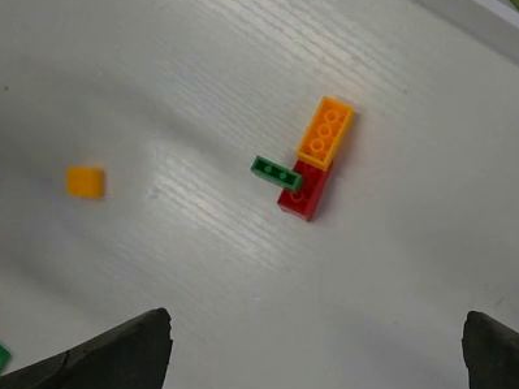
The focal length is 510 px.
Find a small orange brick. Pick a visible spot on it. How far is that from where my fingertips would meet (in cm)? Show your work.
Where the fingertips would meet: pixel (314, 322), depth ≈ 14.9 cm
Small orange brick: pixel (83, 180), depth ≈ 28.3 cm
Forward = object depth − fingertip depth = 28.3 − 14.9 = 13.4 cm
Right of the fingertips ≈ -13.3 cm
Down from the fingertips ≈ -6.2 cm
Total distance = √(forward² + right² + down²) = √(13.4² + (-13.3)² + (-6.2)²) = 19.9 cm
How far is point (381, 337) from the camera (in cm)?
27.2
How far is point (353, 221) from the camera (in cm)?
26.4
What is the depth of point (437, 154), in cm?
24.9
